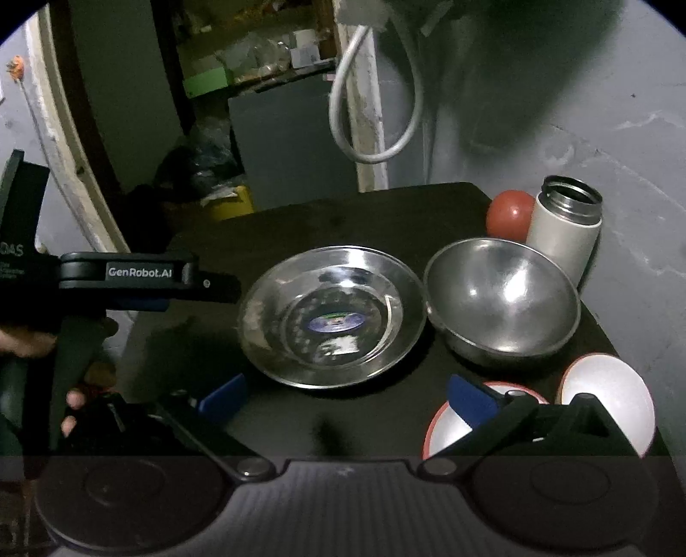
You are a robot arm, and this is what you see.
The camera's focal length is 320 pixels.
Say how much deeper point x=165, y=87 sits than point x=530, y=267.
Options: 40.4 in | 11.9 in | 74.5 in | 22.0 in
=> 40.4 in
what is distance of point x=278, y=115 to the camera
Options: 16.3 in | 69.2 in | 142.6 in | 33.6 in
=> 33.6 in
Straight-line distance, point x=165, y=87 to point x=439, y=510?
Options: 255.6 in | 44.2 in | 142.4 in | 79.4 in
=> 79.4 in
